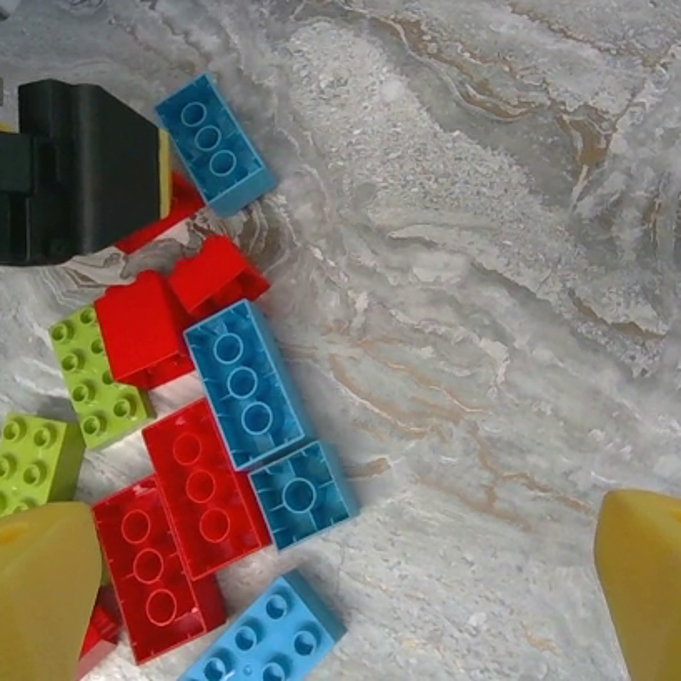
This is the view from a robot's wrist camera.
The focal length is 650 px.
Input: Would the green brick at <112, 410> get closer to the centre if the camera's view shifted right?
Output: No.
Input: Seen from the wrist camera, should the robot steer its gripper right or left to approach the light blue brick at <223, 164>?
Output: Left.
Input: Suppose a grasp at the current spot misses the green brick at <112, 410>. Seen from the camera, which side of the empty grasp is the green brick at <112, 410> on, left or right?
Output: Left.
